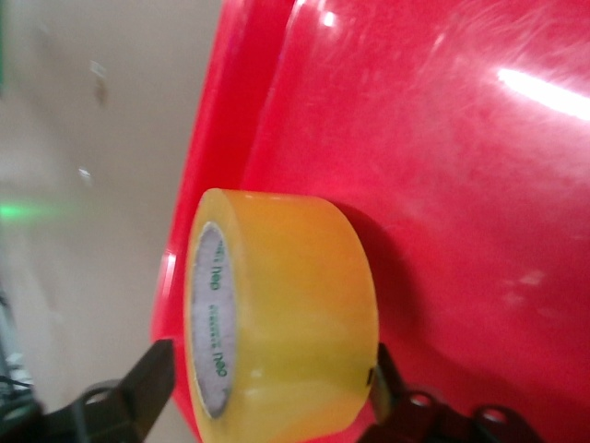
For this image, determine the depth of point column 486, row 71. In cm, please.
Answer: Its depth is about 13.2 cm.
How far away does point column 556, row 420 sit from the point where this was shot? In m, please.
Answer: Maybe 0.128 m.
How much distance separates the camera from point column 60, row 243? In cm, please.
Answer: About 54.4 cm.
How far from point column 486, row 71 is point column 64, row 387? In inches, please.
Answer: About 29.8 in apart.
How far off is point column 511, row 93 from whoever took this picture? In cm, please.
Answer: The camera is 12.7 cm from point column 511, row 93.
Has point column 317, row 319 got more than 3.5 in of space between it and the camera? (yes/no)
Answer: yes
